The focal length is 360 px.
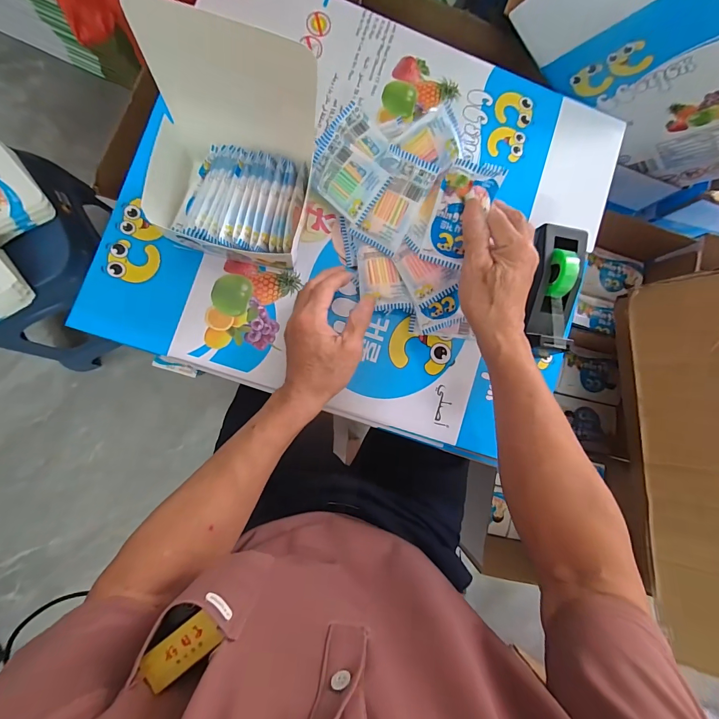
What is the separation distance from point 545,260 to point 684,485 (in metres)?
0.355

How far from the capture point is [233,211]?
375mm

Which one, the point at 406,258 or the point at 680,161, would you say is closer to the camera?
the point at 406,258

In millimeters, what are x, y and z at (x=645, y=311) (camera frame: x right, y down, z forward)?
(391, -65, 491)

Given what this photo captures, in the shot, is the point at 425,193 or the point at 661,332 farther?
the point at 661,332

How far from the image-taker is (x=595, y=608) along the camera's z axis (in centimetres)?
26.1

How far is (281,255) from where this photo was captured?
0.374m

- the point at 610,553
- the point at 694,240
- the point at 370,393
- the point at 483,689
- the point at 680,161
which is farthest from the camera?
the point at 694,240

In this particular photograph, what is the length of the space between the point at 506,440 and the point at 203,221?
381mm

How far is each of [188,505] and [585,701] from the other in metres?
0.315

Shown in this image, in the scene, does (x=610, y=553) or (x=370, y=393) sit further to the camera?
(x=370, y=393)

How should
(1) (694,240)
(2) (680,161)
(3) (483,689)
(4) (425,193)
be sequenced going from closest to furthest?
(3) (483,689)
(4) (425,193)
(2) (680,161)
(1) (694,240)

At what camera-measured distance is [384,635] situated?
0.792 feet

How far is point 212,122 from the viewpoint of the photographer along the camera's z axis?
0.353 m

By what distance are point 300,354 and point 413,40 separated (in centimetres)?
45.3

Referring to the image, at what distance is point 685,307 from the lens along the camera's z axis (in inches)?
18.10

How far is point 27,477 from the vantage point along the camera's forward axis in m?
0.948

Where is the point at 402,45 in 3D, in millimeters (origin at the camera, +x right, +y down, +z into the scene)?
(56, -413, 471)

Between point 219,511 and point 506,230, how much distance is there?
367 mm

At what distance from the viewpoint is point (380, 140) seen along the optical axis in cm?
41.0

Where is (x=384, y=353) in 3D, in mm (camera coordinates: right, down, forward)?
(32, -8, 451)

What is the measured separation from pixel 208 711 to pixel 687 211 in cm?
130.4

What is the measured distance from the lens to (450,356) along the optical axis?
0.460 meters
